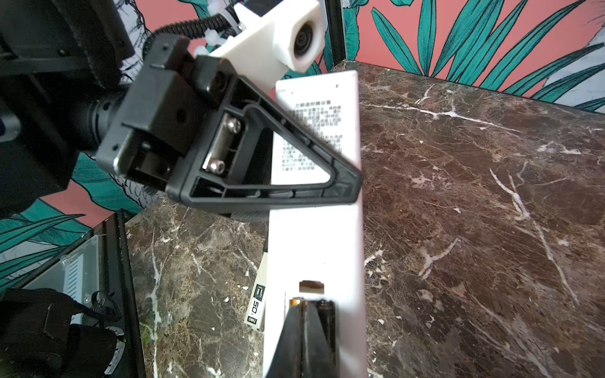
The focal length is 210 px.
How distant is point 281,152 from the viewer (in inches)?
4.58

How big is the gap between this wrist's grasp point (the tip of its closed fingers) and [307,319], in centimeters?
1.7

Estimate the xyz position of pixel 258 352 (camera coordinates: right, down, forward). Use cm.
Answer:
(-5.2, 18.1, 26.2)

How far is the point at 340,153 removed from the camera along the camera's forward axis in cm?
10.9

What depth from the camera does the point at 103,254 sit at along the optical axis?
43.8 centimetres

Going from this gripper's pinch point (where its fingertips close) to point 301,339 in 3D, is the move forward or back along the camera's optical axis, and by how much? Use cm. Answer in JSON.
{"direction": "back", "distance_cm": 2.1}

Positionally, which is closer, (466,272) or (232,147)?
(232,147)

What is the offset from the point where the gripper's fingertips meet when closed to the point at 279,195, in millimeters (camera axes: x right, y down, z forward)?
(-9, -50, 10)

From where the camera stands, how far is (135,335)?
1.051ft

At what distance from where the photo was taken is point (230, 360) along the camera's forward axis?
26.6 cm

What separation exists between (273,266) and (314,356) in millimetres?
45

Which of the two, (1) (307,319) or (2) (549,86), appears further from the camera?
(2) (549,86)

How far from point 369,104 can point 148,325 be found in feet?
1.839

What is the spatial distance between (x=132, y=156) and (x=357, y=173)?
98 mm

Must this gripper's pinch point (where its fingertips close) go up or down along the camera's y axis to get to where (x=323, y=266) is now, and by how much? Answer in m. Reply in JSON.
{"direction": "up", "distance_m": 0.020}

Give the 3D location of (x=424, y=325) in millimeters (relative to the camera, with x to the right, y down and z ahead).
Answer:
(137, 133, 232)

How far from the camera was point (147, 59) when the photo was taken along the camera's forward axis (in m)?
0.093

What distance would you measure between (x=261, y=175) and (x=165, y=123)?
0.174 ft

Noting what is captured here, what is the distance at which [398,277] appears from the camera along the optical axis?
0.870 feet

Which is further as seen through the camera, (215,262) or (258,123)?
(215,262)

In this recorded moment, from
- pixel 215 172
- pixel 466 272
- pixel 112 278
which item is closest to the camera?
pixel 215 172

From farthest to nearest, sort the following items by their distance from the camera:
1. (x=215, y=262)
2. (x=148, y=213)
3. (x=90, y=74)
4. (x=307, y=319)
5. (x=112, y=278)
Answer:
(x=148, y=213) > (x=112, y=278) > (x=215, y=262) > (x=90, y=74) > (x=307, y=319)

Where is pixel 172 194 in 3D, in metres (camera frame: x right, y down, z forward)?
(-0.060, -0.001, 0.100)

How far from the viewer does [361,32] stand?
572 millimetres

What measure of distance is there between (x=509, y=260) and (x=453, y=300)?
0.080 metres

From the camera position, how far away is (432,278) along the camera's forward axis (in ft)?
0.835
